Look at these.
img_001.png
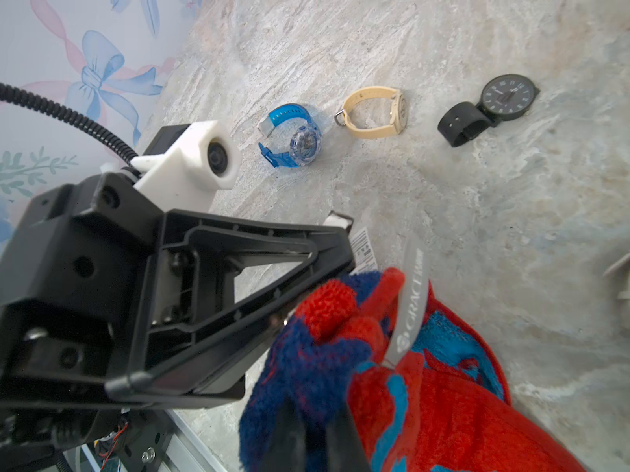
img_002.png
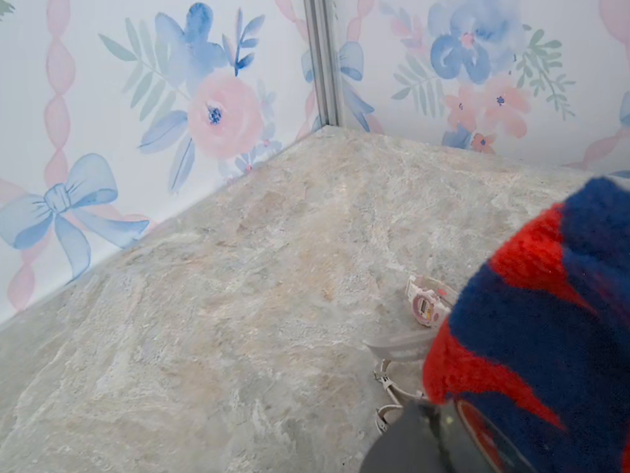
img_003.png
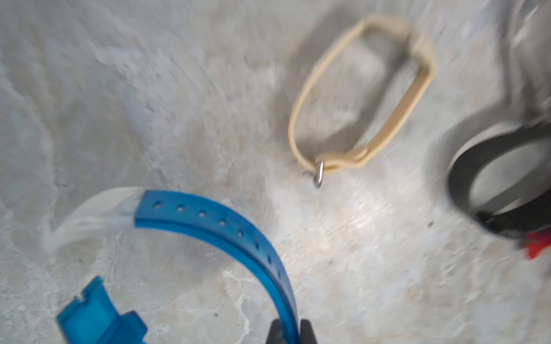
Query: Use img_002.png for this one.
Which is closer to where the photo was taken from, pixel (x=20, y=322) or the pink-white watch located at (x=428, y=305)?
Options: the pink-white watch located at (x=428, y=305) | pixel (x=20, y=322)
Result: the pink-white watch located at (x=428, y=305)
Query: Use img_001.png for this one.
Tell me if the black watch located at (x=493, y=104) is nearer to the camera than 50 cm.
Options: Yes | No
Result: Yes
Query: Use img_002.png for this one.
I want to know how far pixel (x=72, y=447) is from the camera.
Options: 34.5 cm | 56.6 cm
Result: 34.5 cm
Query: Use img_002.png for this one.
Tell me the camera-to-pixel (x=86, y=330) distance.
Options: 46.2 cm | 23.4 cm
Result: 46.2 cm
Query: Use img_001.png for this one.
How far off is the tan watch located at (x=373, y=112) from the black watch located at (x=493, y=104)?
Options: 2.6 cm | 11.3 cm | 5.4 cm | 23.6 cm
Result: 11.3 cm
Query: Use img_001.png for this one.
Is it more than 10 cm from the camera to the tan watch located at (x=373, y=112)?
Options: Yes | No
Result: Yes
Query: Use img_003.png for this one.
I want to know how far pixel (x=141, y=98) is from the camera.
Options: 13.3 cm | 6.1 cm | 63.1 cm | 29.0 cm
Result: 13.3 cm
